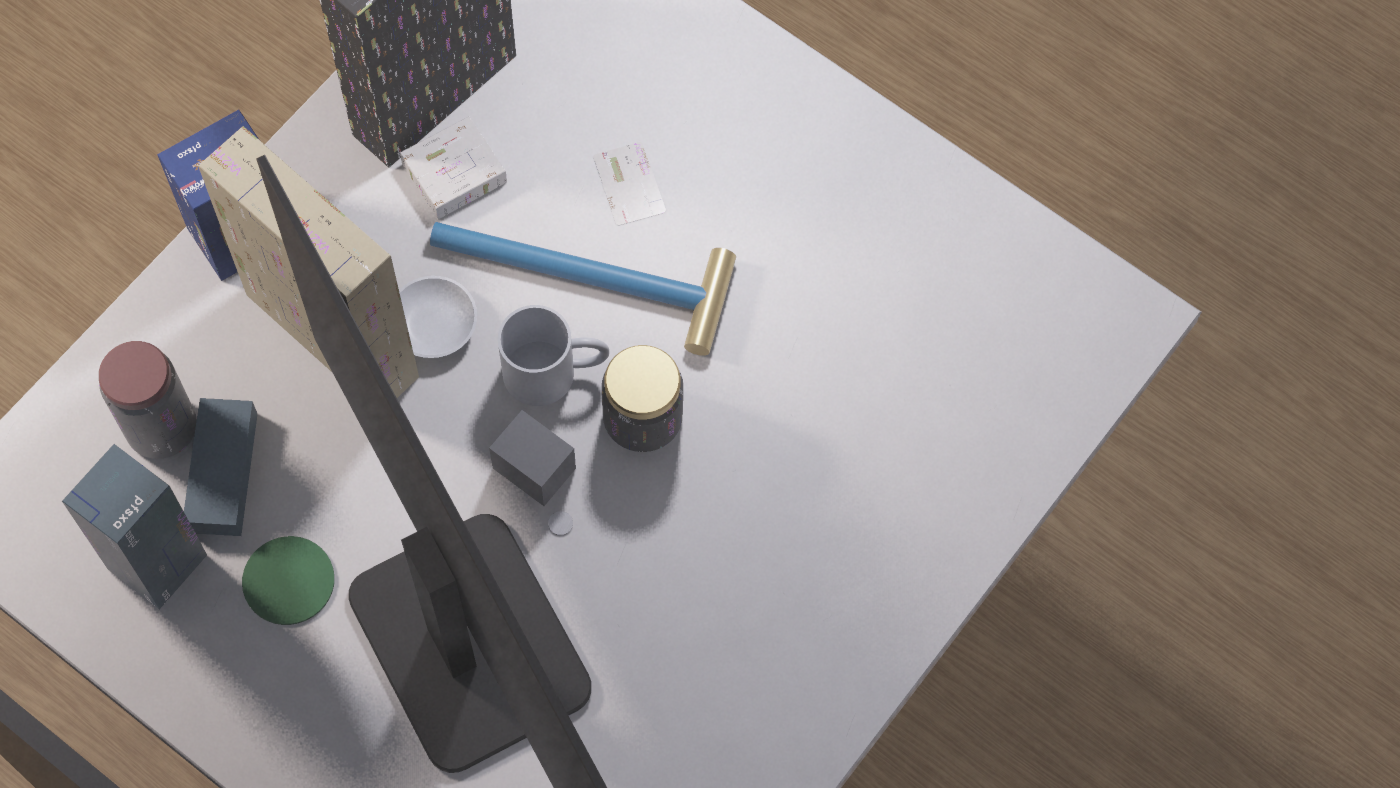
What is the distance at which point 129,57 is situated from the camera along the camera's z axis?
354.6 cm

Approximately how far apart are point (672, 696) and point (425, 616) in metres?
0.250

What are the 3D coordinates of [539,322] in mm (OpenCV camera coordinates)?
(-159, -71, 2395)

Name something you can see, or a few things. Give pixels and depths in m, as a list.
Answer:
- block [532, 458]: 2.336 m
- box [333, 241]: 2.166 m

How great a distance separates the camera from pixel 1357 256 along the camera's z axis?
3.462 m

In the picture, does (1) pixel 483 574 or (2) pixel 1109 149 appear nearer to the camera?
(1) pixel 483 574

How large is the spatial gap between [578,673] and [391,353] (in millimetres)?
356

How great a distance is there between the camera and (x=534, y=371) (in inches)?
91.99

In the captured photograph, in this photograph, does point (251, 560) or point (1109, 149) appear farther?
point (1109, 149)

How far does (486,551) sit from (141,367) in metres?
0.372

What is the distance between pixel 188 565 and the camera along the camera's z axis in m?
2.325

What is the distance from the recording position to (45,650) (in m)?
3.207

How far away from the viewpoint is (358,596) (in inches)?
91.69

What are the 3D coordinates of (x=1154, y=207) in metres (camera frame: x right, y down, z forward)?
(0.656, -0.269, 3.485)

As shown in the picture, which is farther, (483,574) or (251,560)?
(251,560)

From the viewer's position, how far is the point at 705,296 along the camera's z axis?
2.438m

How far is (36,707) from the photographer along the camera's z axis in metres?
3.178

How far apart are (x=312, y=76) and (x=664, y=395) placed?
1413 mm
